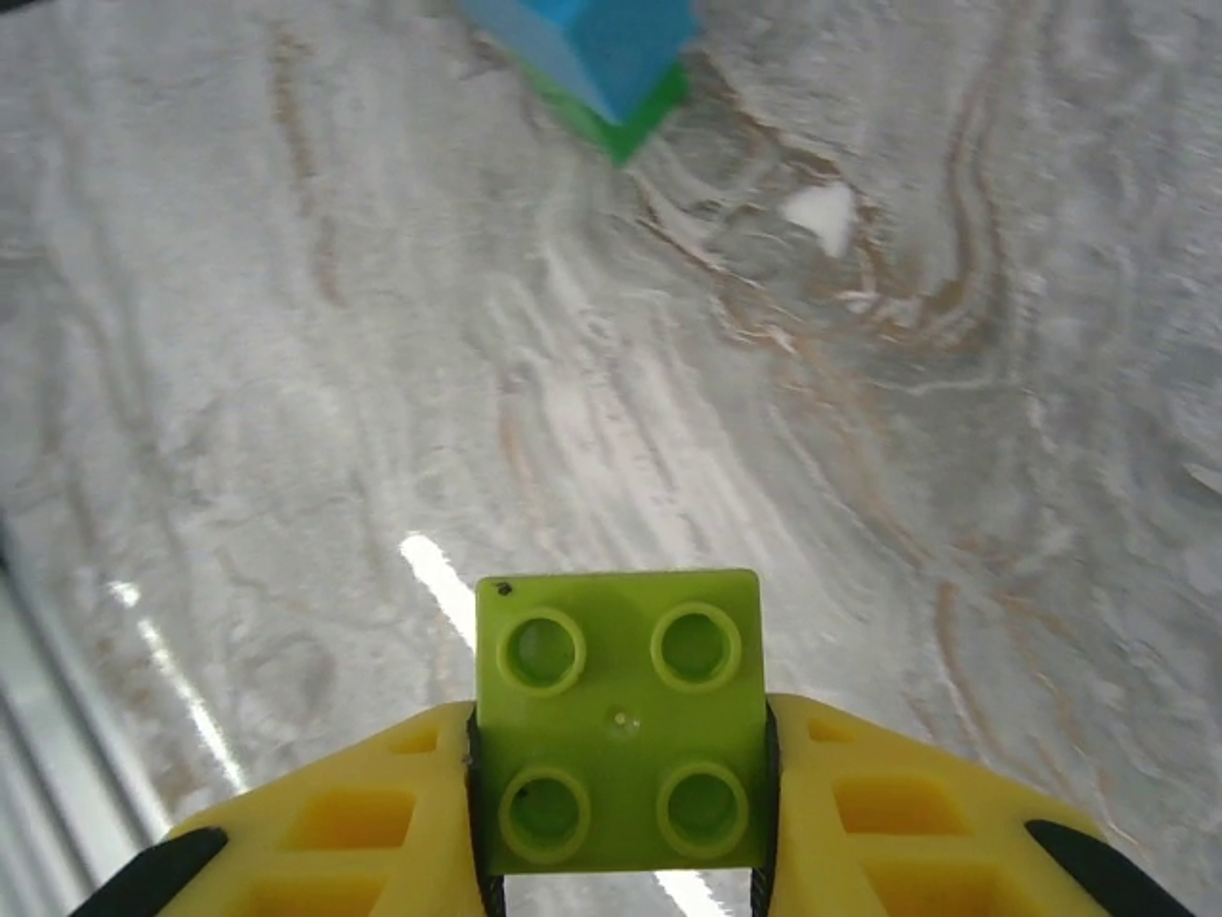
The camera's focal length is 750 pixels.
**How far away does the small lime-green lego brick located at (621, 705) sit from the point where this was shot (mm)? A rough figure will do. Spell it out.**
Eighty millimetres

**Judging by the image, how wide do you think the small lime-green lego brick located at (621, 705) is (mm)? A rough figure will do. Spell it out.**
Thirty-one millimetres

